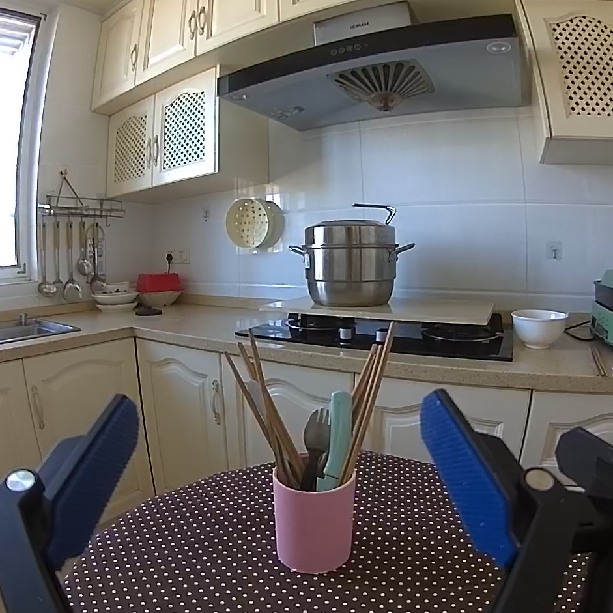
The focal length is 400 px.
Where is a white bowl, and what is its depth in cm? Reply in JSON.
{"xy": [536, 328], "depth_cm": 79.9}
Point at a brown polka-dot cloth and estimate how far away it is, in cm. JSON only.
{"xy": [185, 599], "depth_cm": 29.1}
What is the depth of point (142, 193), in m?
1.729
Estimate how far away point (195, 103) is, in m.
1.443
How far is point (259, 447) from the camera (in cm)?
107.3
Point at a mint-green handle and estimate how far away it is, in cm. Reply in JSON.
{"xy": [341, 399], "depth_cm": 39.8}
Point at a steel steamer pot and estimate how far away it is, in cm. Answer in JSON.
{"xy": [348, 255], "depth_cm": 110.5}
